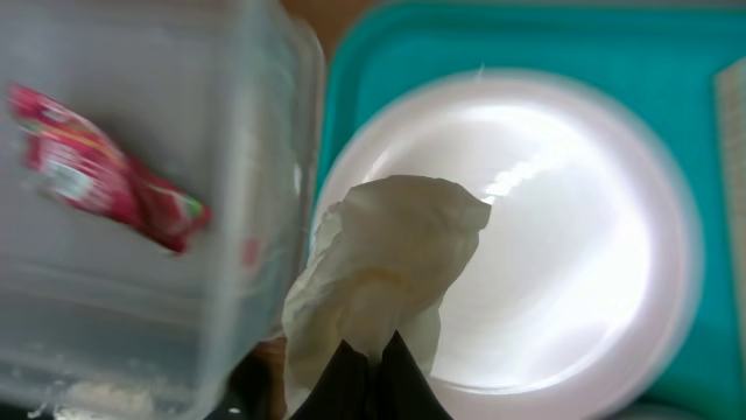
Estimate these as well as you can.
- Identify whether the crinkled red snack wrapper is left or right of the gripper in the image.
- left
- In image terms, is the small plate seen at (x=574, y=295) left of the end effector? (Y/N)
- N
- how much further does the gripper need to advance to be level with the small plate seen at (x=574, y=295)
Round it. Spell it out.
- nine centimetres
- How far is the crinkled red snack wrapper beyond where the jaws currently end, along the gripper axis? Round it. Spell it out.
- thirteen centimetres
